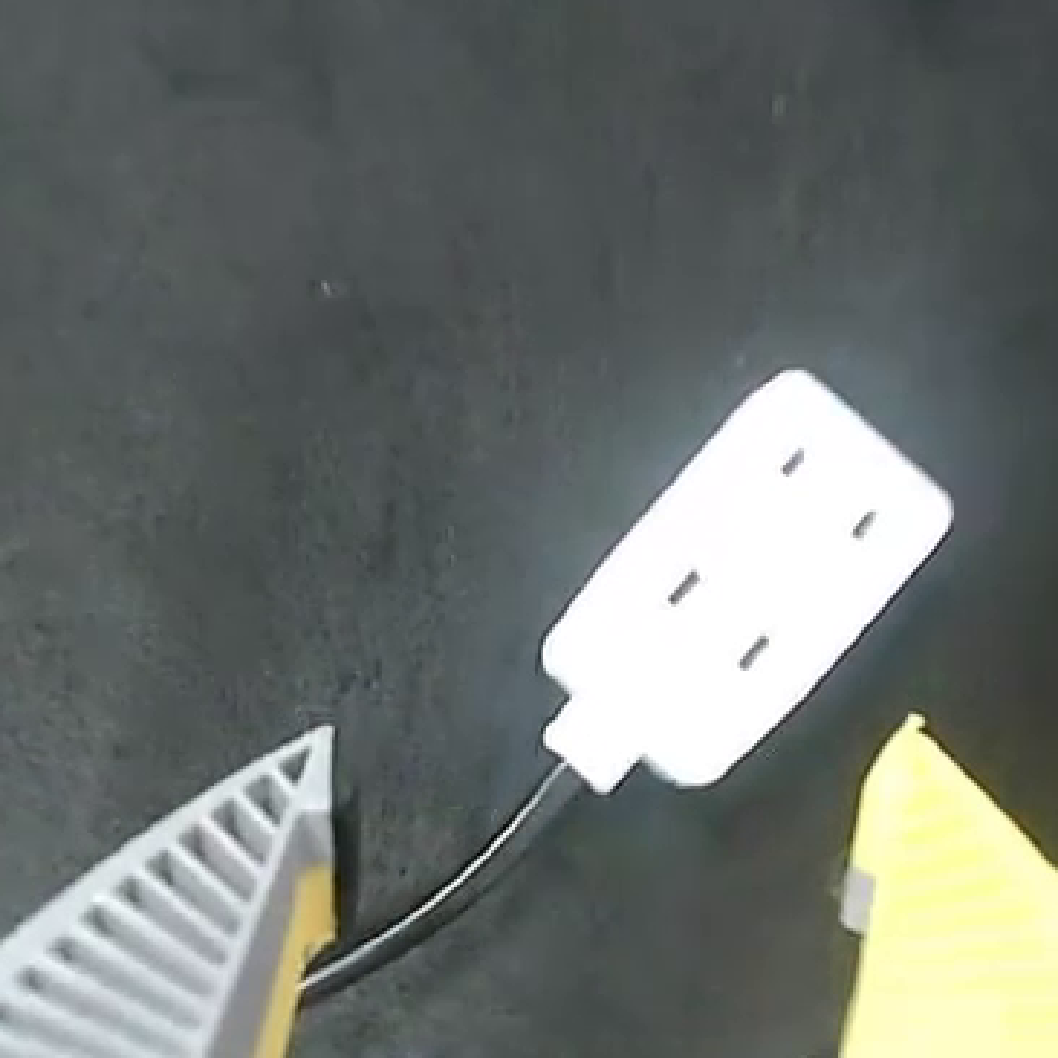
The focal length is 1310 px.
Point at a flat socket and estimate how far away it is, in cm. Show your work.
Pixel: (750, 582)
Edge pixels: (578, 773), (877, 431)
Span in the image = sqrt((877 - 578)^2 + (773 - 431)^2) = 454 px
Physical span ≈ 5.8 cm
Distance = focal length * physical span / span in the image = 1310 * 5.8 / 454 = 16.7 cm
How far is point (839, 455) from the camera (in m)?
0.167
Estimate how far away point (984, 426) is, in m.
0.184
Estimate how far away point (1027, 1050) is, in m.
0.087
